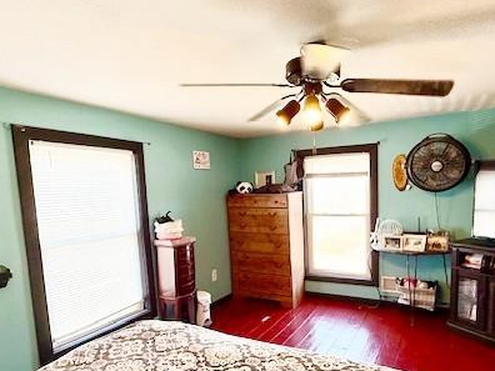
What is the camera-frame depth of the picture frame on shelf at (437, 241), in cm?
319.5
